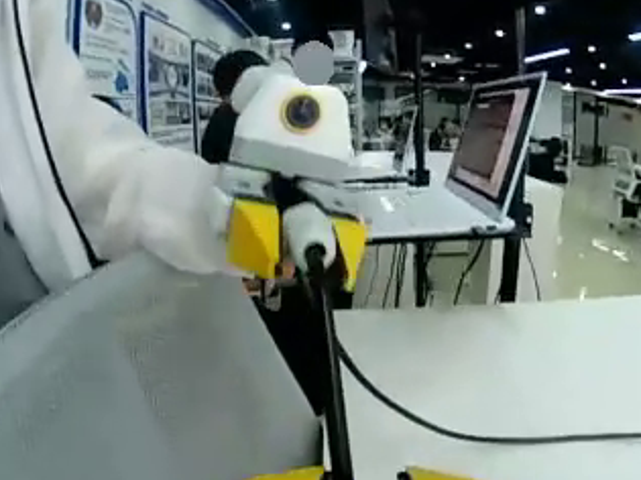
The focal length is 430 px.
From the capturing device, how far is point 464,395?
1.502 feet

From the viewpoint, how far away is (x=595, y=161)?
15.745 feet

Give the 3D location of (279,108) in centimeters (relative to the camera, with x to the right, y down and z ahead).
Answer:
(-2.7, -8.4, 26.6)

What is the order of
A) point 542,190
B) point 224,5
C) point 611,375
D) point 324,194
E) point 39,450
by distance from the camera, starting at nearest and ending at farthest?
point 39,450 → point 324,194 → point 611,375 → point 542,190 → point 224,5

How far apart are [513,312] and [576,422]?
0.293 m

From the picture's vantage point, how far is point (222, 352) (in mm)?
355

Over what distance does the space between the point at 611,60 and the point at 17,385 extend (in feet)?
20.770

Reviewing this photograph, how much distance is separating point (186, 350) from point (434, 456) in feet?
0.835

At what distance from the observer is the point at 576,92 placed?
4826 mm

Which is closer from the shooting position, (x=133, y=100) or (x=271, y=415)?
(x=271, y=415)

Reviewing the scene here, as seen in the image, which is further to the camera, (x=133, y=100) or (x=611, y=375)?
(x=133, y=100)

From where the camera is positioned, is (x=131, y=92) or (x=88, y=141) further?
(x=131, y=92)

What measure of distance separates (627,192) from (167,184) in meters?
4.680

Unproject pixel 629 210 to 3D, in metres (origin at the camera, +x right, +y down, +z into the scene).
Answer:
(3.214, -0.392, 3.650)

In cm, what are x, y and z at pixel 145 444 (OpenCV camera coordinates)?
(-11.7, 12.8, 23.8)

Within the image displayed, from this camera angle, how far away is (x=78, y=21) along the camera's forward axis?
5.569ft

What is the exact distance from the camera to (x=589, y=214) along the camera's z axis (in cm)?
436.7

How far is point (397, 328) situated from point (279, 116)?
44.7cm

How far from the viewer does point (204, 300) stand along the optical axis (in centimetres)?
36.3

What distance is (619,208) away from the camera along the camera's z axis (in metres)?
3.763

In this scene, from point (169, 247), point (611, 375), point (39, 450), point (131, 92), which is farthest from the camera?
point (131, 92)

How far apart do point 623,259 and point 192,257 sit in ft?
12.497

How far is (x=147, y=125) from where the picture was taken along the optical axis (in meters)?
2.593
